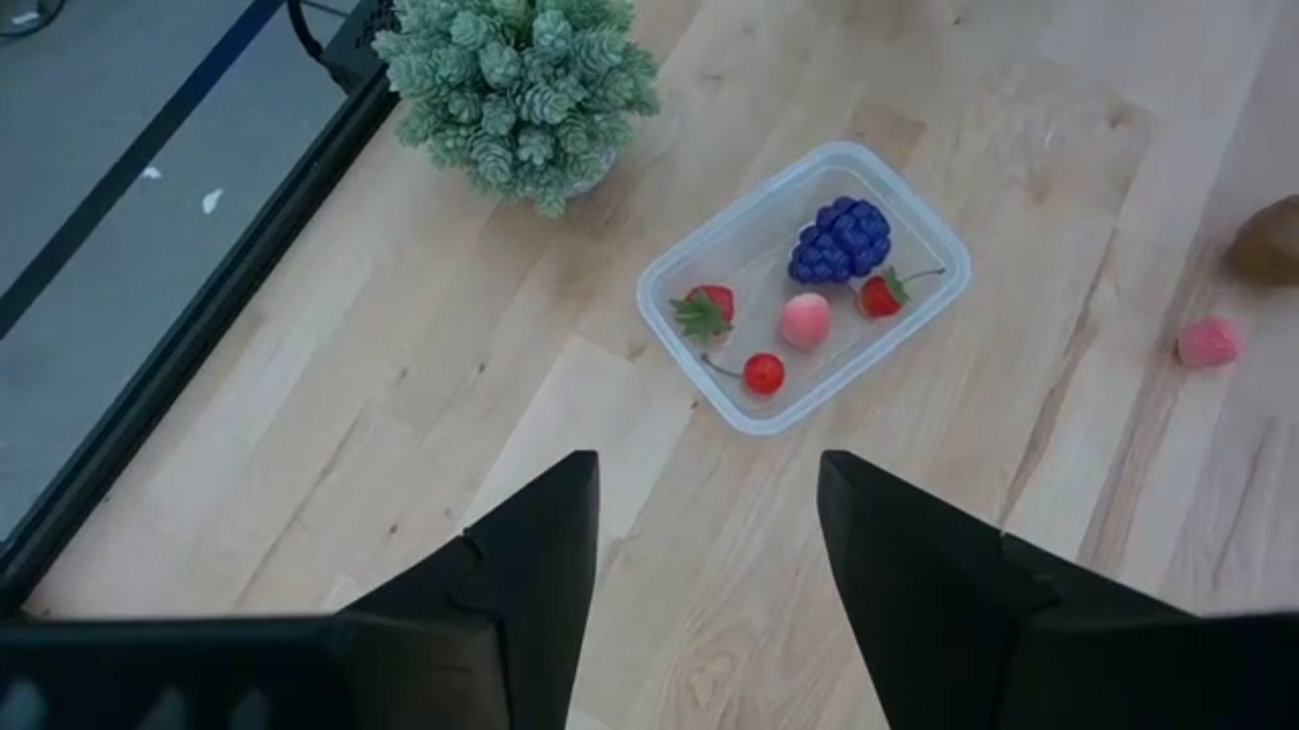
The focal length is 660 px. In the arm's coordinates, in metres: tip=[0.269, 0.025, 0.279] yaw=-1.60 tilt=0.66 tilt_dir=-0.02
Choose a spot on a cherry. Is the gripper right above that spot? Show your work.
Cherry: pixel (762, 374)
Where the gripper would land: (678, 553)
Offset right in the picture ≈ 0.051 m
Offset up in the picture ≈ 0.103 m
Picture right, in the arm's axes = (cos(yaw), sin(yaw)) = (cos(-1.60), sin(-1.60)) = (-0.029, -1.000)
Picture up, in the arm's axes = (-sin(yaw), cos(yaw)) = (1.000, -0.029)
Move = offset right · picture right + offset up · picture up = 0.051 · (-0.029, -1.000) + 0.103 · (1.000, -0.029) = (0.102, -0.054) m
Goal = tip + move = (0.269, 0.025) + (0.102, -0.054) = (0.371, -0.029) m
Length of the move = √(0.102² + (-0.054)²) = 0.115 m
Lined up (within 0.02 m)? 0.115 ≥ 0.02, so no
